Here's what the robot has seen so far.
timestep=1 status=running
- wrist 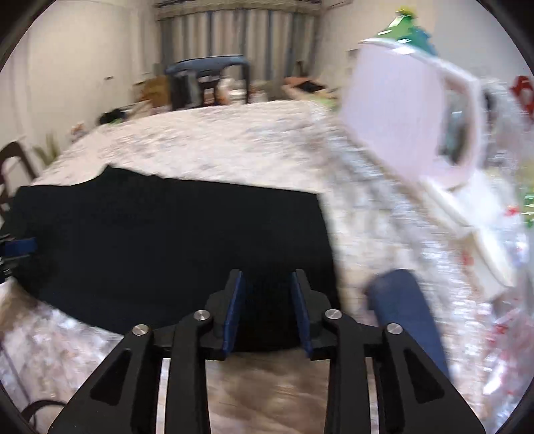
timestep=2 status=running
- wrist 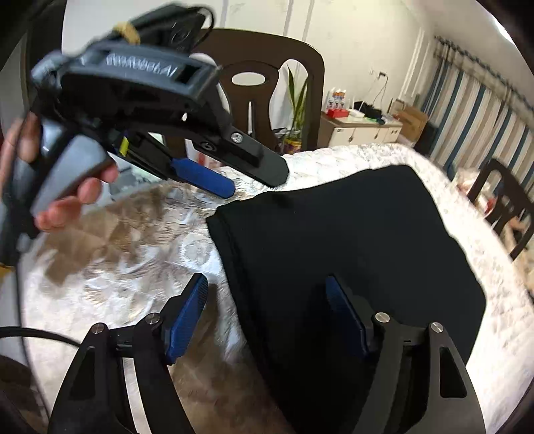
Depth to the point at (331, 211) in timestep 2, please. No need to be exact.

6 inches

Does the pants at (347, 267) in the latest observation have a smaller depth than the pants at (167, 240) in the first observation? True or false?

true

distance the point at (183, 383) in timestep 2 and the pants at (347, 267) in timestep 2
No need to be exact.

5 inches

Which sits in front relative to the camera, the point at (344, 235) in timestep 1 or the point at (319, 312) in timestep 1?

the point at (319, 312) in timestep 1

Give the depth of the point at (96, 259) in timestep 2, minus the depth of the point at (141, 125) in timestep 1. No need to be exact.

-14 inches

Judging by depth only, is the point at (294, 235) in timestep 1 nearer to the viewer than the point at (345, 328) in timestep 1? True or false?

false

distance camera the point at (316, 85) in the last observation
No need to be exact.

16 inches

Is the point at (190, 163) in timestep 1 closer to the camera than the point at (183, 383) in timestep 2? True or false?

false

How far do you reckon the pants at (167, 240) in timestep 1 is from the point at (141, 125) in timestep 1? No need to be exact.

19 inches

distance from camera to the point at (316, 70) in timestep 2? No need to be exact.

14 inches

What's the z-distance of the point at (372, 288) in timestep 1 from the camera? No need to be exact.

5 inches

